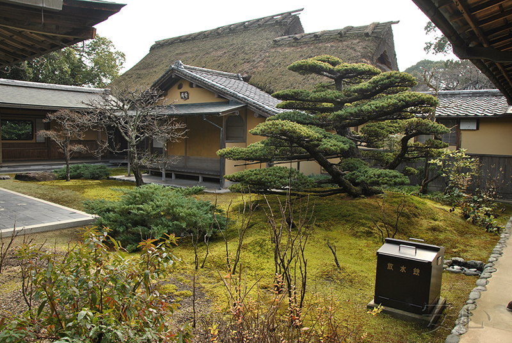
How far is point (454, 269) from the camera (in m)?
4.63
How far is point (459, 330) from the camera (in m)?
2.96
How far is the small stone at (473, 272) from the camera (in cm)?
455.5
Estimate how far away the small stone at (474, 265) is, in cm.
477.0
